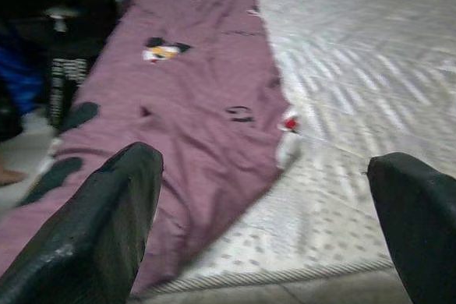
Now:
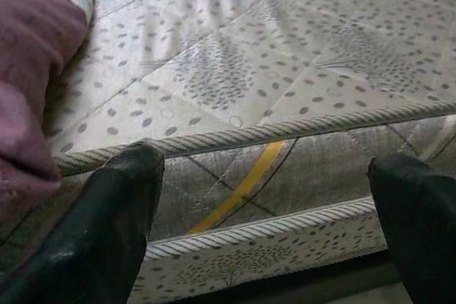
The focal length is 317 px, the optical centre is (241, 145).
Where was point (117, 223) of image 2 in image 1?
on the gripper
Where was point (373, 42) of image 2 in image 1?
out of view
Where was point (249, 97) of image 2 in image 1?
hidden
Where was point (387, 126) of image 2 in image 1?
out of view
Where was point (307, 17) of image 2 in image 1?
[453, 158]
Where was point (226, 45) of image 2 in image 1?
hidden
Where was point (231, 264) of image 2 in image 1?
out of view
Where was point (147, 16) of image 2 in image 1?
[341, 158]
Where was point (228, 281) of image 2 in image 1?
out of view
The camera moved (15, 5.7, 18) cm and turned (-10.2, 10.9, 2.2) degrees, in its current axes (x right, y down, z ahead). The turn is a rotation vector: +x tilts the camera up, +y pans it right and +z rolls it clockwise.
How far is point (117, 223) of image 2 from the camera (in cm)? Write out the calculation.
Same point in image 1: it moves with the camera, so can't triangulate
Depth ≈ 6.5 cm
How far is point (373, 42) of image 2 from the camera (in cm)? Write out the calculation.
Same point in image 1: out of view, so can't triangulate
Depth ≈ 31.3 cm
